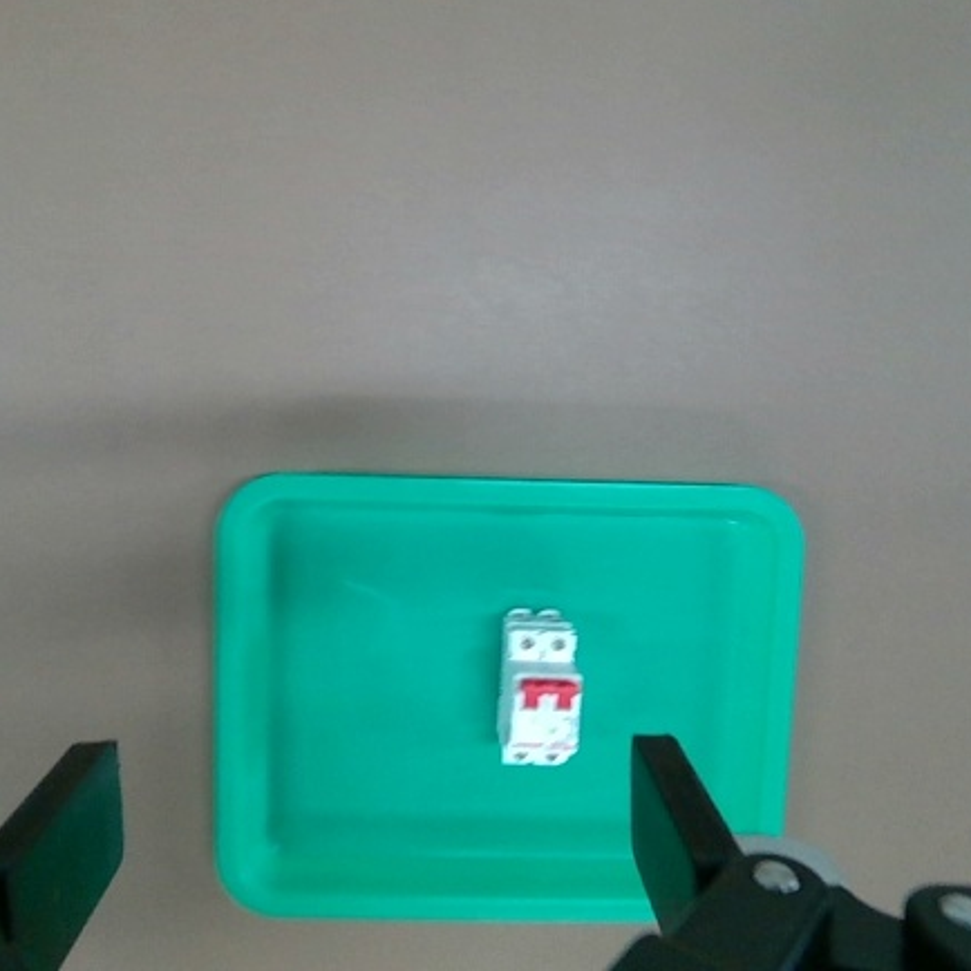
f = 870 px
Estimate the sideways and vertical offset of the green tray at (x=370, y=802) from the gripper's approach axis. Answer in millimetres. 24 mm to the left and 207 mm down
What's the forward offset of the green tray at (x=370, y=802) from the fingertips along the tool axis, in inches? 13.7 in
